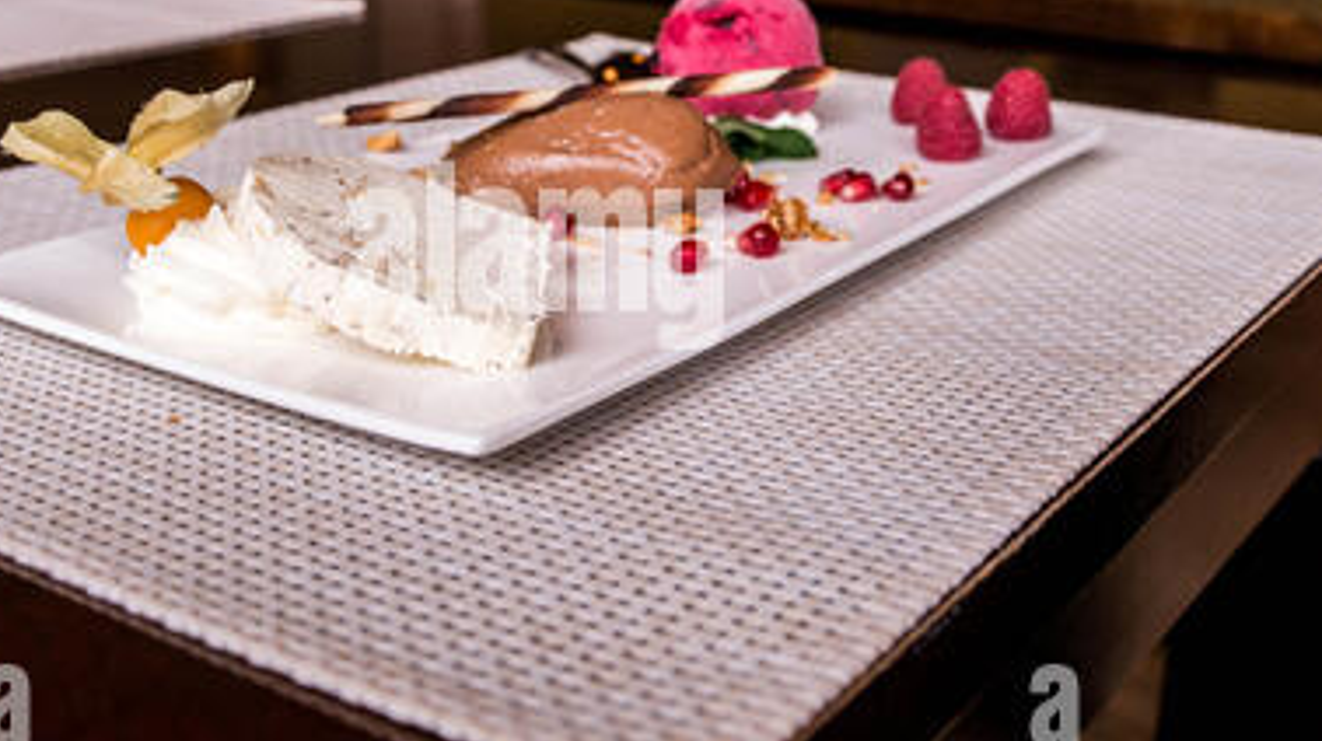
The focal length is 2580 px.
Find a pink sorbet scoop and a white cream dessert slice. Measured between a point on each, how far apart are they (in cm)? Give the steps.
Pink sorbet scoop: at (739, 40), depth ~ 85.9 cm
White cream dessert slice: at (361, 263), depth ~ 62.4 cm
Offset across the image ~ 13.5 cm
Depth offset = 85.9 - 62.4 = 23.5 cm
Distance = sqrt(offset across the image**2 + depth offset**2) = sqrt(13.5**2 + 23.5**2) = 27.1 cm
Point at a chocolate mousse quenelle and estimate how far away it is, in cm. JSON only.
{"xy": [599, 159], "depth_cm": 72.6}
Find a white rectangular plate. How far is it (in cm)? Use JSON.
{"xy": [585, 337], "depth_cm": 63.6}
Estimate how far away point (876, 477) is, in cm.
58.7
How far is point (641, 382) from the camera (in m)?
0.628
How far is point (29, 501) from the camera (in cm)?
57.2
